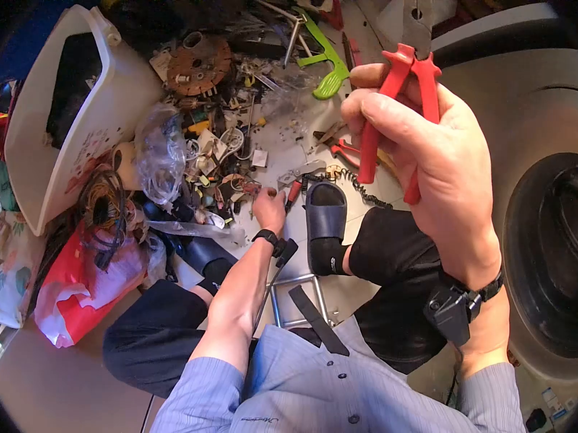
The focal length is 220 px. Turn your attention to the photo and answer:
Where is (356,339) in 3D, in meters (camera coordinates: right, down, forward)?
(0.123, 0.226, 0.350)

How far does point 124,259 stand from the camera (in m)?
0.47

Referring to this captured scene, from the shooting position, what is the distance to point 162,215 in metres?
0.56

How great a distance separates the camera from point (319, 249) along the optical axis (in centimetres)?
56.6

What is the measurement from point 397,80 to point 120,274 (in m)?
0.64

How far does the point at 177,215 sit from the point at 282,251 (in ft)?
1.08

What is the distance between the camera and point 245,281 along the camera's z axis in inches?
14.46

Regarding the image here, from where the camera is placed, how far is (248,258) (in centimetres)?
41.5

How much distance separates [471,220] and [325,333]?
0.34 meters

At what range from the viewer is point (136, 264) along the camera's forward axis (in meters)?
0.51

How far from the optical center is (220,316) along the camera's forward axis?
0.999 ft

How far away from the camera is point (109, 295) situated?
1.188 feet

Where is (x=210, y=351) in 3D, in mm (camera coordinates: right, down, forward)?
(-108, 183, 249)

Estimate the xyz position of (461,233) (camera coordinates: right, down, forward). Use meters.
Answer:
(0.109, 0.010, 0.110)

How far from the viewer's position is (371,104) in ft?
0.38
